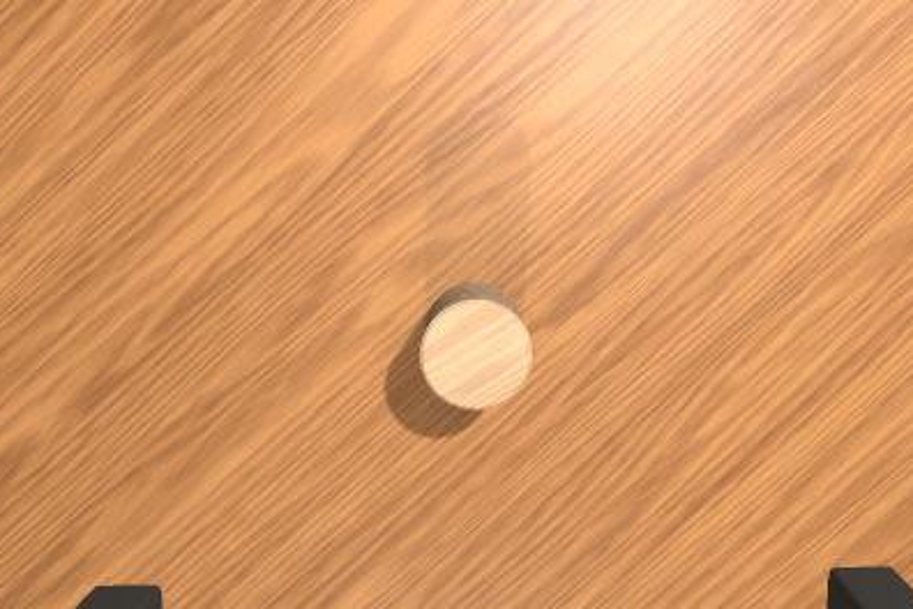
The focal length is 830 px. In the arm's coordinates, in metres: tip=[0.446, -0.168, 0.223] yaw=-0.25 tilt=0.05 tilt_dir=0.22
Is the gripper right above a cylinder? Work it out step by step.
Cylinder: at (476, 347)
Spot straight below the gripper: (476, 364)
Offset right in the image ≈ 0.000 m
Offset up in the image ≈ 0.005 m
Image right, in the arm's axes = (cos(yaw), sin(yaw)) = (cos(-0.25), sin(-0.25)) = (0.969, -0.247)
Image up, in the arm's axes = (-sin(yaw), cos(yaw)) = (0.247, 0.969)
Move = offset right × image right + offset up × image up = 0.000 × (0.969, -0.247) + 0.005 × (0.247, 0.969) = (0.001, 0.005) m
New position = tip + move = (0.446, -0.168) + (0.001, 0.005) = (0.447, -0.163) m
Length of the move = √(0.001² + 0.005²) = 0.005 m
Lined up (within 0.02 m)? 0.005 < 0.02, so yes
